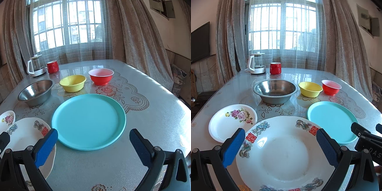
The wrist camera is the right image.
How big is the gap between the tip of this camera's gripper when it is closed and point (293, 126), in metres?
0.094

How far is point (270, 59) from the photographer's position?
1.068 m

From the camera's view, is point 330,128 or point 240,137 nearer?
point 240,137

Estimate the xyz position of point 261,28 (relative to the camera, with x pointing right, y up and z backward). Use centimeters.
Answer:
(-36.2, 103.5, -106.5)

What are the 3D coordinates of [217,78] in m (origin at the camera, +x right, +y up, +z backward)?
(-1.085, 0.305, -1.100)

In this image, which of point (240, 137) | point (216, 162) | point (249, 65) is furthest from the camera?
point (249, 65)

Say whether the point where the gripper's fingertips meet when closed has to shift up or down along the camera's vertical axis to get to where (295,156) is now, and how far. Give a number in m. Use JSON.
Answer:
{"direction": "down", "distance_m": 0.082}

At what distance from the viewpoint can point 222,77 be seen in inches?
40.58

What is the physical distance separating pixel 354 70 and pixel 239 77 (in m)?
1.247

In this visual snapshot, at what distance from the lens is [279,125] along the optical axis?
210mm

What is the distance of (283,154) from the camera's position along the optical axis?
161mm

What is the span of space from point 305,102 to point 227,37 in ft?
3.581

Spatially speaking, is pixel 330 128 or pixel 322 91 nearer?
pixel 330 128

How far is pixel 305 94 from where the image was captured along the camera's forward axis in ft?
1.273

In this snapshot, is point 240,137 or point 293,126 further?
point 293,126

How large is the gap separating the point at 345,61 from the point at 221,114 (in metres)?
1.220

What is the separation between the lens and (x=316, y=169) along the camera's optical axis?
0.123 m

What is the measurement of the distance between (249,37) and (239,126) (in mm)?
1388

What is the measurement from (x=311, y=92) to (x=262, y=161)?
0.307 m

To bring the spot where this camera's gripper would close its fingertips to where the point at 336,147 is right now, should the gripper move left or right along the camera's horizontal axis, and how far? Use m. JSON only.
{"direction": "right", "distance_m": 0.057}

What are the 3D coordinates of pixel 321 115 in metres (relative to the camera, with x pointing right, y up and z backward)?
(0.120, -0.065, -0.291)

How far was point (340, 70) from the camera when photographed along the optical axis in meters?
0.934

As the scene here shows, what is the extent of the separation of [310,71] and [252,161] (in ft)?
2.765

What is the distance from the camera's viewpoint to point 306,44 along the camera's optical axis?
1049mm

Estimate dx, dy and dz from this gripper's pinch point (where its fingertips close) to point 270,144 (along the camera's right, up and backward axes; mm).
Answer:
(-27, -64, -53)

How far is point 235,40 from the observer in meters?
0.780

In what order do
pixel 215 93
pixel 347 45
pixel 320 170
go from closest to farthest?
pixel 320 170
pixel 215 93
pixel 347 45
